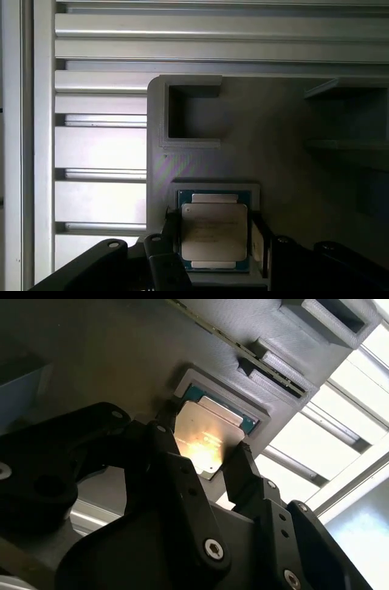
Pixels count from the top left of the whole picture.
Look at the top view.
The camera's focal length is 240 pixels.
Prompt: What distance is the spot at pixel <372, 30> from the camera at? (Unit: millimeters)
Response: Depth: 167 millimeters.

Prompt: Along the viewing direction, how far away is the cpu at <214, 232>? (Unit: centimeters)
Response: Approximately 15.4 centimeters.

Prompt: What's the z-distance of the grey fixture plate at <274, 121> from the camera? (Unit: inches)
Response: It's about 6.4 inches away.

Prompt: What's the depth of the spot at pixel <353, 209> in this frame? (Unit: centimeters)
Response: Somewhere near 16.5 centimeters.

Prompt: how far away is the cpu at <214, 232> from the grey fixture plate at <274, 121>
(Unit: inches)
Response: They're about 3.3 inches apart.

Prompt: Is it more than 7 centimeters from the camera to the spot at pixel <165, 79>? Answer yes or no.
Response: Yes.

